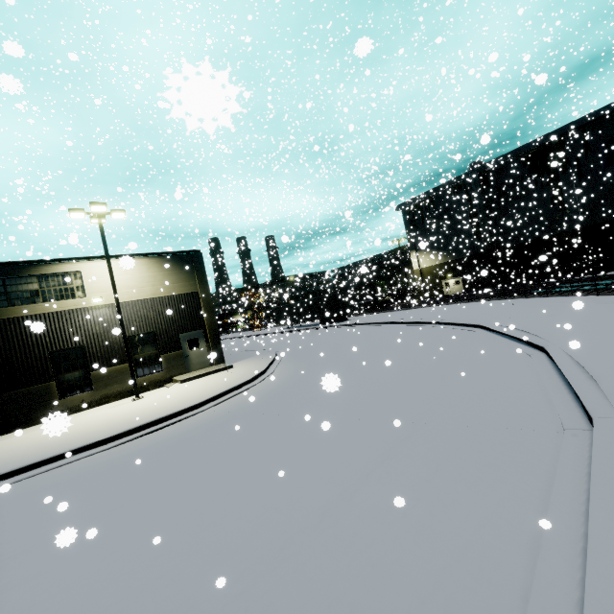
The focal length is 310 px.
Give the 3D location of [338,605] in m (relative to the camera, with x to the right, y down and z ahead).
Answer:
(0.31, 3.00, 3.08)

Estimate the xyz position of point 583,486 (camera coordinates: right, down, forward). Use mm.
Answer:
(3499, 2274, 3881)

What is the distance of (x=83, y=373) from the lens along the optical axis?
53.7 feet

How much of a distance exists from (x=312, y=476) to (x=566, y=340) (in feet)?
31.0

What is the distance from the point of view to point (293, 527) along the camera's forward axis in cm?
434

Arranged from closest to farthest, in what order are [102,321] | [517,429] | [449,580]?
[449,580], [517,429], [102,321]

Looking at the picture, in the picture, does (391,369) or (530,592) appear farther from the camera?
(391,369)

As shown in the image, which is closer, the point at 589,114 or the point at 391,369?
the point at 391,369

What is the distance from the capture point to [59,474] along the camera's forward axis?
8055 mm

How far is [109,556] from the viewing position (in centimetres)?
449

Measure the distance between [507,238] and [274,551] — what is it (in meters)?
44.8

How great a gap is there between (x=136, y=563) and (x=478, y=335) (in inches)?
586

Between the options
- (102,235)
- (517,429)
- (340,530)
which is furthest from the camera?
(102,235)

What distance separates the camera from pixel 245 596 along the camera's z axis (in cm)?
340

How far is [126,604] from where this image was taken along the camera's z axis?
3598 mm

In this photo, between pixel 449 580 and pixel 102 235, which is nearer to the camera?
pixel 449 580

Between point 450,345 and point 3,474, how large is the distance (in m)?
15.7

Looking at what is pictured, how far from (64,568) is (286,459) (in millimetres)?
3692

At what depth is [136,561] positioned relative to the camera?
14.0 ft

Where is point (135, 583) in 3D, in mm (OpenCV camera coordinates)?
(-2168, 3504, 3887)

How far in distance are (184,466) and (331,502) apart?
4009mm

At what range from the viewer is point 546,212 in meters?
35.2

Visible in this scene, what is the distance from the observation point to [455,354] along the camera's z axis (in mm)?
11992
